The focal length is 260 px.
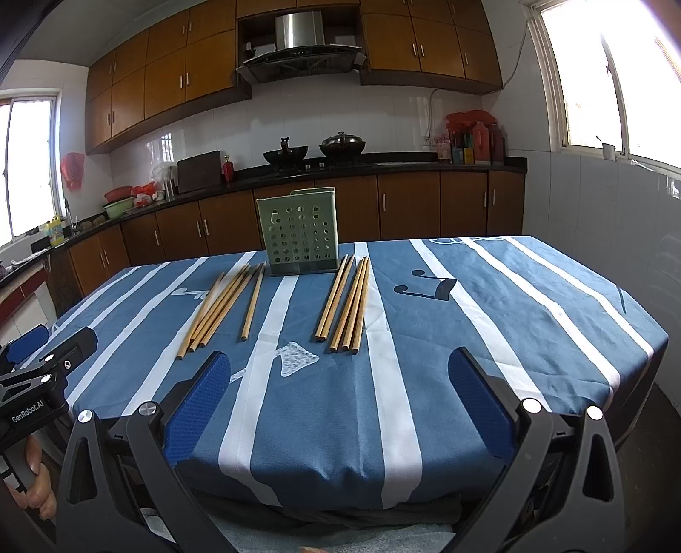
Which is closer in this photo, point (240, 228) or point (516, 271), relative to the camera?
point (516, 271)

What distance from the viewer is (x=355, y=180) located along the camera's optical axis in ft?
4.82

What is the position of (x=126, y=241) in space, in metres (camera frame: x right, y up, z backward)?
(-1.601, 0.264, -1.476)

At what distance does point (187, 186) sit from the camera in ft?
5.95

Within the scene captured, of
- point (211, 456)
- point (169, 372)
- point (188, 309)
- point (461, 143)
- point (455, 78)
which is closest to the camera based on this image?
point (211, 456)

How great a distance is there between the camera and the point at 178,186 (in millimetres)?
1804

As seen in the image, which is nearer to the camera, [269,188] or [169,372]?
[169,372]

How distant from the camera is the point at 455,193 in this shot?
1.52 metres

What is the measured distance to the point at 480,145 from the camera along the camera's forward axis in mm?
1548

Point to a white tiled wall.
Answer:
[596,204]

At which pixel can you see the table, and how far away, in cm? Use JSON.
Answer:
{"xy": [531, 306], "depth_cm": 29.5}

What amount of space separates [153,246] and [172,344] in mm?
1678

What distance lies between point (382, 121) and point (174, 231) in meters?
1.74

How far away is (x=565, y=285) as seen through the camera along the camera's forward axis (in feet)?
1.08

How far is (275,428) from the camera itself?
186 mm

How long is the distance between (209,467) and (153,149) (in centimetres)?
257.5

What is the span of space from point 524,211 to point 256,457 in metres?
2.12

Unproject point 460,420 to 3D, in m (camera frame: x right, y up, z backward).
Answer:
(0.098, -0.117, -0.174)

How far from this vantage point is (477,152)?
1617 millimetres
